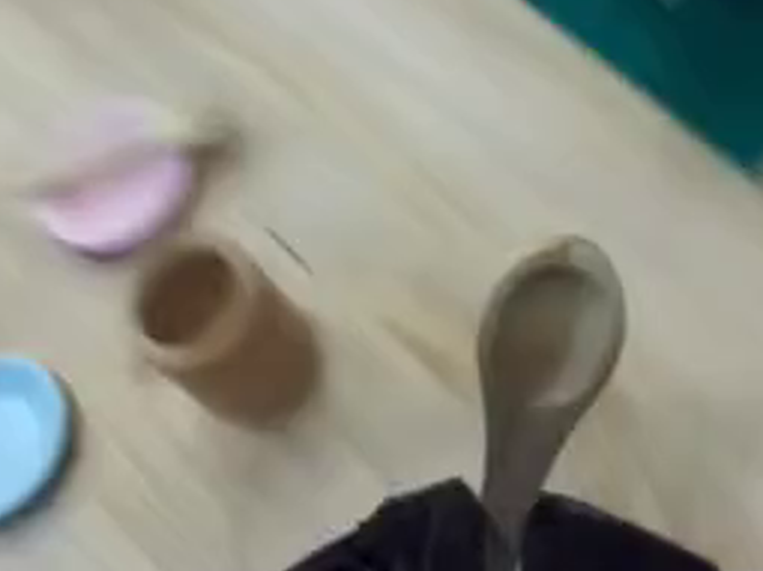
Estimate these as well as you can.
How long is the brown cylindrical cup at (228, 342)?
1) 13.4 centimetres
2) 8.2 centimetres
2) 8.2 centimetres
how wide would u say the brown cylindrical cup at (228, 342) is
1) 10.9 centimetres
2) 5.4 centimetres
2) 5.4 centimetres
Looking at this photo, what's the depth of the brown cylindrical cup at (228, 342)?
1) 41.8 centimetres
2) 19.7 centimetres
1) 41.8 centimetres
